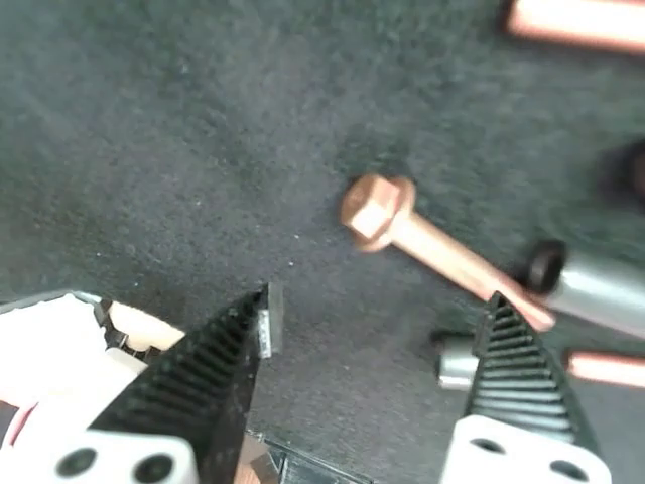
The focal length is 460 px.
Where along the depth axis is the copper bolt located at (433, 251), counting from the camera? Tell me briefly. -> The distance between the lens and the copper bolt located at (433, 251) is 12.5 centimetres.
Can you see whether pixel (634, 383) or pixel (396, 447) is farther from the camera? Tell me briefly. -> In this photo, of pixel (634, 383) and pixel (396, 447), the more distant one is pixel (396, 447).
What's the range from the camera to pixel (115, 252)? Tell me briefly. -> The camera sees pixel (115, 252) at a depth of 16.0 centimetres.
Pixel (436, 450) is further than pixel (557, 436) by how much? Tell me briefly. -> How much farther pixel (436, 450) is than pixel (557, 436) from the camera: 11.7 centimetres.
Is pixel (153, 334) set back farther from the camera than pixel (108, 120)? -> yes
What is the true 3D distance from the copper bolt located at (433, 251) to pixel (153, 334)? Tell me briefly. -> distance from the copper bolt located at (433, 251) to pixel (153, 334) is roughly 11.3 centimetres
